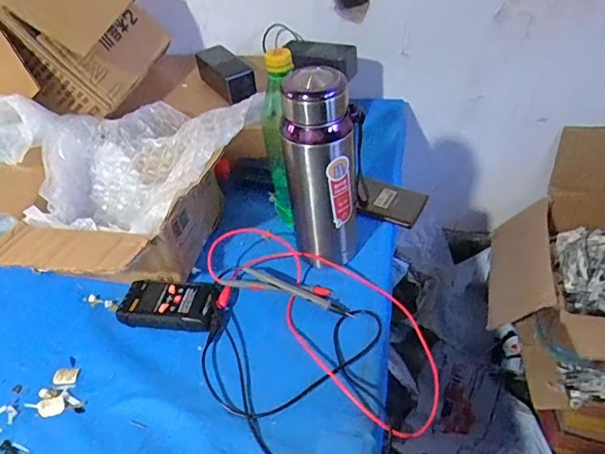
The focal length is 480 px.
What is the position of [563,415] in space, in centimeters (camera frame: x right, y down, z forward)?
(47.7, 34.5, 88.0)

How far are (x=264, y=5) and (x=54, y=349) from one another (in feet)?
2.420

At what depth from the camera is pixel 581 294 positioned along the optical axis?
2.990ft

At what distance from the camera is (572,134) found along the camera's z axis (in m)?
0.850

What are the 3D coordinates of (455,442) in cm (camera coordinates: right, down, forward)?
(31.1, 43.9, 97.8)

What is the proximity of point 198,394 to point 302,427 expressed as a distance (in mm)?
113

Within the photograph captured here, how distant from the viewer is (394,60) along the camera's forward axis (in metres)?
0.928

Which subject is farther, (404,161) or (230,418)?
(404,161)

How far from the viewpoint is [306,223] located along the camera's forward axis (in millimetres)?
584

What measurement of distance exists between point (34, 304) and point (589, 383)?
36.07 inches

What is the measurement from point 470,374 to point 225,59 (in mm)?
821

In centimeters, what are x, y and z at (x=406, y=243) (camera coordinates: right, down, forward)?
(21.4, 3.3, 99.0)

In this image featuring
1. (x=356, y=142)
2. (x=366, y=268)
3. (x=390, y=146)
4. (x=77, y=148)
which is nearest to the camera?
(x=356, y=142)

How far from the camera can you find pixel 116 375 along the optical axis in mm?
521

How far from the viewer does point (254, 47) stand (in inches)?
35.41

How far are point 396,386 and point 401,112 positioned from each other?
582mm

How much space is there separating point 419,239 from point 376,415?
58.2 cm

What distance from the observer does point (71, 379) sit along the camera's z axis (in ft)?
1.717

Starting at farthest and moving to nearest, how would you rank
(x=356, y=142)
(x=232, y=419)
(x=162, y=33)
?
(x=162, y=33) → (x=356, y=142) → (x=232, y=419)

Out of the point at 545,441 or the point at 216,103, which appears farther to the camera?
the point at 545,441

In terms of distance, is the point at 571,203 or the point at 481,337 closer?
the point at 571,203

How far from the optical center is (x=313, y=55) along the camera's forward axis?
32.11 inches

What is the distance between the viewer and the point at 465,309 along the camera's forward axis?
106.8 centimetres
